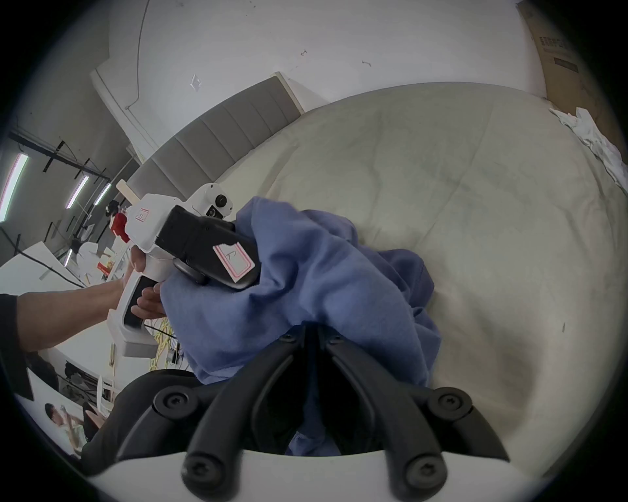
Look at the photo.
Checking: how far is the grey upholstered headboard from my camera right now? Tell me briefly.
Roughly 73.6 centimeters.
